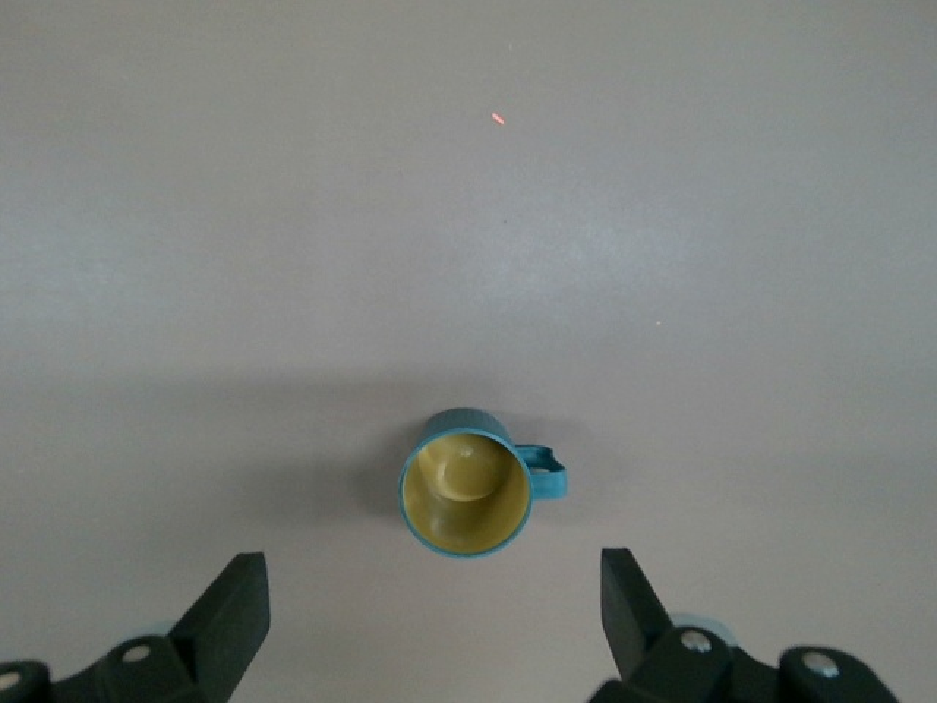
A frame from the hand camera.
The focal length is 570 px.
Operator: How far must the arm move sideways so the gripper is aligned with the cup at column 464, row 500, in centimeters? Answer in a sentence.
Robot: The side offset from the fingertips to the cup at column 464, row 500 works out to 0.8 cm right.
Operator: What advance is still needed to bring the fingertips level with the cup at column 464, row 500, in centimeters? Answer in a sentence.
Robot: In the gripper's forward direction, the gap from the tips to the cup at column 464, row 500 measures 24.0 cm.
